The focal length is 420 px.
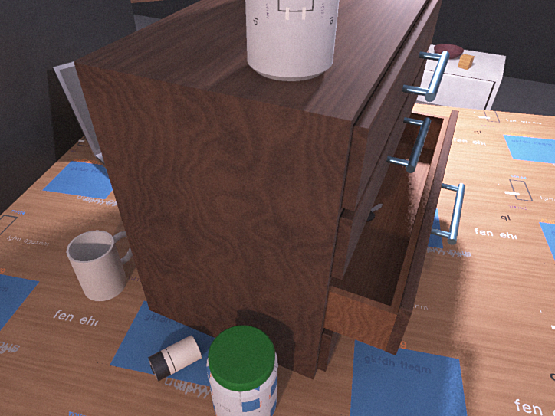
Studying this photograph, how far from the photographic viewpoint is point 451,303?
0.64 metres

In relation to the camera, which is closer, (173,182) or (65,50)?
(173,182)

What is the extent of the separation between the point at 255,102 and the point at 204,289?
0.28 metres

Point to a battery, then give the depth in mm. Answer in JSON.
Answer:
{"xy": [175, 358], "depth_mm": 532}

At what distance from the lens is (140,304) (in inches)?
24.80

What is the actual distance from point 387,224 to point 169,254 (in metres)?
0.32

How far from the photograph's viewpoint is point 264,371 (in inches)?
17.02

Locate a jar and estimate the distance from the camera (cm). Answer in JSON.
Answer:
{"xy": [243, 378], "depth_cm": 42.6}

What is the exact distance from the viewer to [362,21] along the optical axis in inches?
18.77

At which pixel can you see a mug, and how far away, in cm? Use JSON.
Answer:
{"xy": [101, 270], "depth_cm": 59.6}

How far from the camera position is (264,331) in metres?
0.52

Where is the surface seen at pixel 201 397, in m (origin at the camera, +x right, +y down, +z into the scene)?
(-0.096, 0.239, 0.525)

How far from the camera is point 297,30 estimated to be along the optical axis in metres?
0.32

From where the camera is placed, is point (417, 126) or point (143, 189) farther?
point (417, 126)

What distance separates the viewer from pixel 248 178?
0.38m

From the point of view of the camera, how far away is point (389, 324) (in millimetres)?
439

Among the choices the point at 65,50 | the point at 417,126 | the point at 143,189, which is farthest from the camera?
the point at 65,50

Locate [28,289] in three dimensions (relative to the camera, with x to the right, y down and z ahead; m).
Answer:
(-0.391, 0.128, 0.647)

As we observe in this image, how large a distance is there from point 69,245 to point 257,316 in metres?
0.30

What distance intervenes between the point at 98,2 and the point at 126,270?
68.6 centimetres
